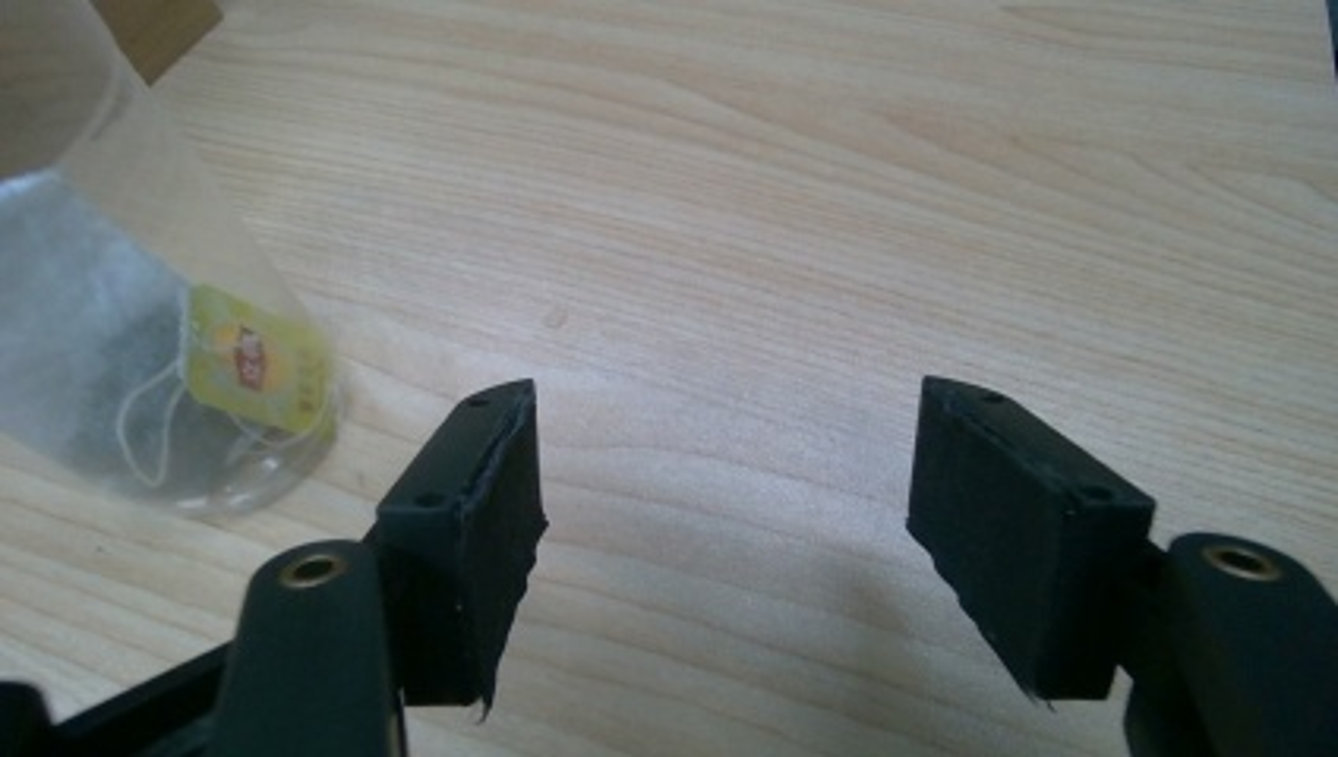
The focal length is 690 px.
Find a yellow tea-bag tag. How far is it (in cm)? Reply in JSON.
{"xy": [257, 354], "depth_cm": 13.4}
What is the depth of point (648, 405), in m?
0.144
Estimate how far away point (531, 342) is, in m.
0.154
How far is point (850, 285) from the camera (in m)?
0.155
